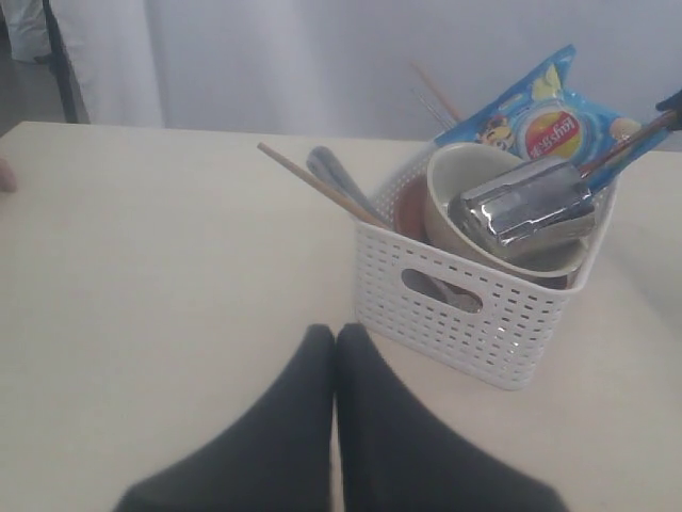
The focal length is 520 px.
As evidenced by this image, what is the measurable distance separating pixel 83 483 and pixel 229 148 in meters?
0.441

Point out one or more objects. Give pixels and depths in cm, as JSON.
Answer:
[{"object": "blue chip bag", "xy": [544, 118], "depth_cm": 42.1}, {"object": "cream bowl", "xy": [447, 181], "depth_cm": 39.9}, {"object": "reddish-brown plate", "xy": [407, 213], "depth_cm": 37.7}, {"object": "white basket", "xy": [482, 334], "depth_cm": 34.1}, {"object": "steel cup", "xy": [524, 208], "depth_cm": 33.6}, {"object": "dark red spoon", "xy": [642, 134], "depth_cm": 42.2}]

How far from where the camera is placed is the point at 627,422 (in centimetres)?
35.2

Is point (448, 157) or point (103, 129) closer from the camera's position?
point (448, 157)

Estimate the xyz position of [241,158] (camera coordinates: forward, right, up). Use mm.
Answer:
(641, -120, 90)

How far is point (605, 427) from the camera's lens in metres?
0.347

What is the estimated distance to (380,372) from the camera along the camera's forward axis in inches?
3.65

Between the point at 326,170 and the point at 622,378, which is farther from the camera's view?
the point at 622,378

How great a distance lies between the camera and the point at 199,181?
582mm

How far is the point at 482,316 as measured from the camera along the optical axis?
13.03 inches

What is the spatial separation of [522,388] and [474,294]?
0.091 meters

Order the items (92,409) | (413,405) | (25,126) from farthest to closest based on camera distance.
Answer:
(25,126), (92,409), (413,405)

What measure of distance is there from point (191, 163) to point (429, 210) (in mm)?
360

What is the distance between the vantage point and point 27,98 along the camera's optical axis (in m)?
1.817

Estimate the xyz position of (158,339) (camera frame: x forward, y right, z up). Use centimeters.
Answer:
(38.2, -13.1, -7.8)

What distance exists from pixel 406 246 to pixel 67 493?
0.233 m

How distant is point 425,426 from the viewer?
0.244 feet

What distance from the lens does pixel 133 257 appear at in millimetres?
460
